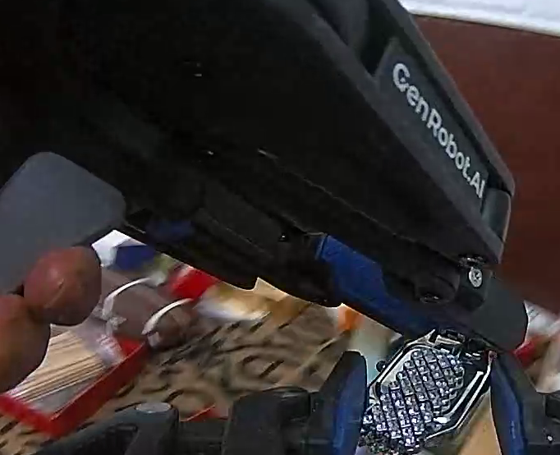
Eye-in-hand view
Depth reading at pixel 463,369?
Pixel 463,369 appears at a camera distance of 0.136 meters.
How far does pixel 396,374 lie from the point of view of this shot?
The camera's distance to pixel 396,374 comes out to 0.139 meters.
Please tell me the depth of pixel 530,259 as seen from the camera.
The z-distance from the camera to pixel 530,259 is 0.458 meters.
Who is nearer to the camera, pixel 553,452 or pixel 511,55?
Of the two, pixel 553,452 and pixel 511,55, the one nearest the camera is pixel 553,452.
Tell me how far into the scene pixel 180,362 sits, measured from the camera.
In camera coordinates, pixel 180,362 has a depth of 0.424 meters.
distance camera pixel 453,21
Pixel 453,21 has a depth from the camera of 0.454 meters.
